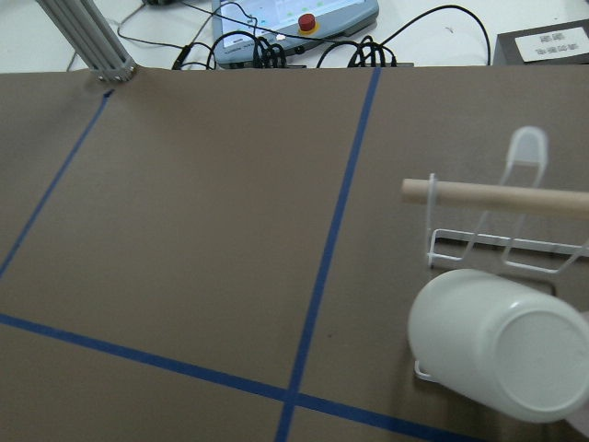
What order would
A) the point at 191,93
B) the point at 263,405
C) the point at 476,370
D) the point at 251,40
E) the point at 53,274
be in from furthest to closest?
the point at 251,40
the point at 191,93
the point at 53,274
the point at 263,405
the point at 476,370

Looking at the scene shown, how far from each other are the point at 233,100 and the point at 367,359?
14.89 inches

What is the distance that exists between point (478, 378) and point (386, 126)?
340 mm

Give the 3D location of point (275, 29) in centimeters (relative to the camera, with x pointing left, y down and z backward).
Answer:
(3.5, -33.9, -75.6)

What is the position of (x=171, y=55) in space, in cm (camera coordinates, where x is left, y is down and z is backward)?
(24.8, -32.7, -85.0)

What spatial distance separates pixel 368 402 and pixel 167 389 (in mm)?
182

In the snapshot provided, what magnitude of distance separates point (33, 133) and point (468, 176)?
0.62 m

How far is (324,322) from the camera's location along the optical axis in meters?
0.38

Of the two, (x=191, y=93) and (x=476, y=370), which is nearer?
(x=476, y=370)

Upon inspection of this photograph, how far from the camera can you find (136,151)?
567 mm

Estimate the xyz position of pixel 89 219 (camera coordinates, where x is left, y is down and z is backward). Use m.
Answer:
(0.253, 0.000, -0.523)

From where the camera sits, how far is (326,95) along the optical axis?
0.53 metres

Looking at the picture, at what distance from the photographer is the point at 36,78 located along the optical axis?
727 mm

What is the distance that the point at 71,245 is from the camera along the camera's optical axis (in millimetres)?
509

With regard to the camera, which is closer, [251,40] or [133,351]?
[133,351]

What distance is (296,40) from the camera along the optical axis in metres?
0.72

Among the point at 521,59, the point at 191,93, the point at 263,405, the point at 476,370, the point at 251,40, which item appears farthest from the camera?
the point at 251,40

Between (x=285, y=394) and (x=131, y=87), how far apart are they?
51.0 centimetres

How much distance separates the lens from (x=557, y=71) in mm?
462

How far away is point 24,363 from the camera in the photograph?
44.0cm

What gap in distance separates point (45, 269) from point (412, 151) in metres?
0.44

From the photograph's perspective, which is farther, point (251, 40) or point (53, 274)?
point (251, 40)

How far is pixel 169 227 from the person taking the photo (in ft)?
1.59
